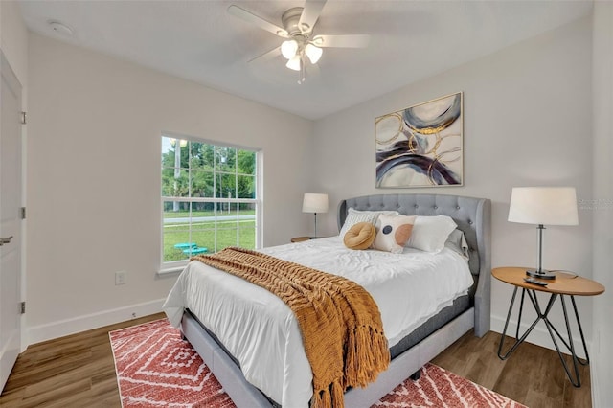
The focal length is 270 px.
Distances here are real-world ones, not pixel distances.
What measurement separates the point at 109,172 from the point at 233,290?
2.03 meters

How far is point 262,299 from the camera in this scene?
1371 mm

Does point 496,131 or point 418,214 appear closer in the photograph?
point 496,131

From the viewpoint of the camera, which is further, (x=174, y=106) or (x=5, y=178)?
(x=174, y=106)

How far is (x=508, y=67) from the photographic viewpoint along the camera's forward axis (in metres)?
2.45

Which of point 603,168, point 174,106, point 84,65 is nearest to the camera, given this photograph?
point 603,168

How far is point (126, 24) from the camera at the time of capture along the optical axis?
7.07 ft

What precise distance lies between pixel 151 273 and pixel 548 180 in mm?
3863

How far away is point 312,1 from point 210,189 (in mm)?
2468

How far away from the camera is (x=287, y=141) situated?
13.7 feet

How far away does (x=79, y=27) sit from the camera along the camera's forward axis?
7.22ft

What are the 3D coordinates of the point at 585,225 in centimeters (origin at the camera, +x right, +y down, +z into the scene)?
(217, 17, 209)

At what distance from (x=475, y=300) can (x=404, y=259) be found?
2.93 ft

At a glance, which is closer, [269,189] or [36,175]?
[36,175]

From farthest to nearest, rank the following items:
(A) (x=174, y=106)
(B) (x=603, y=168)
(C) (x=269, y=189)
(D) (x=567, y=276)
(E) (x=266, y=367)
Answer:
(C) (x=269, y=189) → (A) (x=174, y=106) → (D) (x=567, y=276) → (B) (x=603, y=168) → (E) (x=266, y=367)

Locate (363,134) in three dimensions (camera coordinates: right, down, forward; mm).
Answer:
(790, -962, 3717)

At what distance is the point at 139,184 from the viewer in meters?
2.82

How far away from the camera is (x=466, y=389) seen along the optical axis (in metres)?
1.71

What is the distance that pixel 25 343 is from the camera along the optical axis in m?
2.19

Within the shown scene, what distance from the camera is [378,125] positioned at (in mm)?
3486

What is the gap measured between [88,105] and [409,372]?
347 cm

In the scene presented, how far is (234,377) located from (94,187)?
7.45ft

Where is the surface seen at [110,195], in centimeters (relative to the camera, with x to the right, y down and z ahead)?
(-194, -8, 265)
